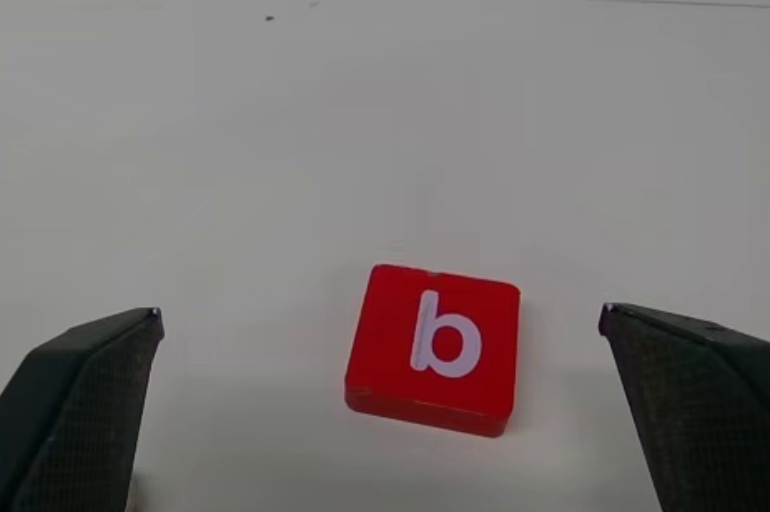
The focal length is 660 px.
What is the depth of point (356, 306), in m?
0.144
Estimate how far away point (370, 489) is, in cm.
11.9
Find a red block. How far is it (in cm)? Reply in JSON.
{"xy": [433, 358], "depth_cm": 12.5}
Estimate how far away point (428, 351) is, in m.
0.126
